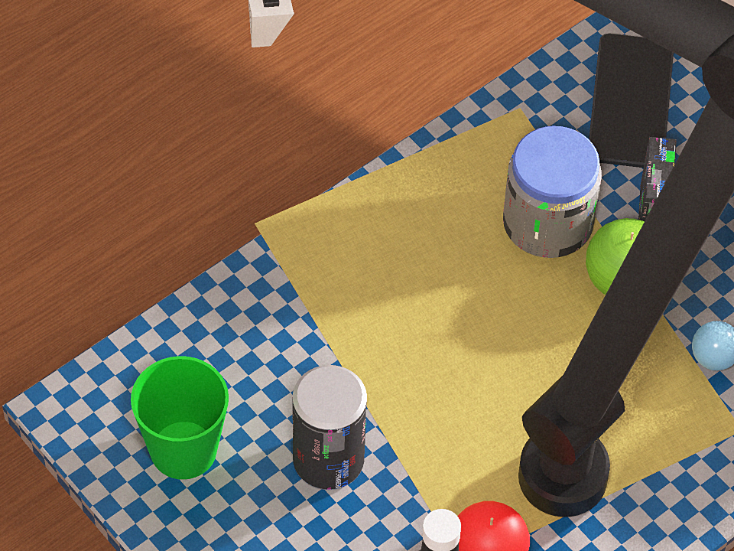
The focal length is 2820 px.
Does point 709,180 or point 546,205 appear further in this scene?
point 546,205

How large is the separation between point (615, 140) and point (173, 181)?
0.991 meters

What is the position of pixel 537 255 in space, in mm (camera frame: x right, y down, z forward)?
(165, -20, 2726)

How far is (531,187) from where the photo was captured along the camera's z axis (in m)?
2.648

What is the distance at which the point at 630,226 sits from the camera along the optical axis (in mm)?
2669

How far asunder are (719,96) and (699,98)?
905mm

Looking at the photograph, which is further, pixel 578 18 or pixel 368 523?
pixel 578 18

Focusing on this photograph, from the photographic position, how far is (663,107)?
282.2 centimetres

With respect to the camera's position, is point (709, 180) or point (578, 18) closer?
point (709, 180)

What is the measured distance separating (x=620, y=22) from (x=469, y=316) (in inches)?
28.97

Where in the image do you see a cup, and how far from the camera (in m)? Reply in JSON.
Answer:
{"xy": [180, 414], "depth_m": 2.616}

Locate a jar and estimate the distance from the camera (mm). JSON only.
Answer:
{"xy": [552, 192], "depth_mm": 2644}

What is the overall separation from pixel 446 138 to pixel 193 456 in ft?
1.510

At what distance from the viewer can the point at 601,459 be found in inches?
101.46

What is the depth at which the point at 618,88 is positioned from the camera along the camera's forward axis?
2833mm

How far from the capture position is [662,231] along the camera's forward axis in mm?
2135

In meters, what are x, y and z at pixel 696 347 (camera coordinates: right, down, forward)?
(0.309, 0.068, 2.647)

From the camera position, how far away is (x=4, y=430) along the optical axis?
345.7 cm

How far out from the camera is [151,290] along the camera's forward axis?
11.707ft
